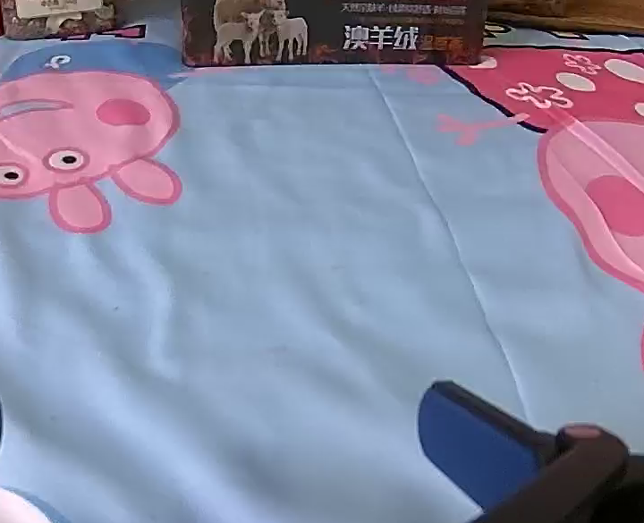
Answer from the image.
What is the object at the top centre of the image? It is a dark package bearing pictures of sheep and Chinese lettering.
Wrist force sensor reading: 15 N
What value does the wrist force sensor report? 15 N
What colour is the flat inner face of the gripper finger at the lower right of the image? The flat inner face of the gripper finger is blue.
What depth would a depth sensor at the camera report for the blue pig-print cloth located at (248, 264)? The distance between the lens and the blue pig-print cloth located at (248, 264) is 25.7 centimeters.
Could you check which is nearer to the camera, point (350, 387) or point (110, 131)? Of point (350, 387) and point (110, 131), the lower depth value goes to point (350, 387).
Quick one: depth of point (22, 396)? Point (22, 396) lies at roughly 19.8 centimeters from the camera.
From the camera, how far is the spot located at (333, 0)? By my estimate, the spot located at (333, 0) is 37.6 centimeters from the camera.
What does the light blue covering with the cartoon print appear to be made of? The covering appears to be made of fabric.
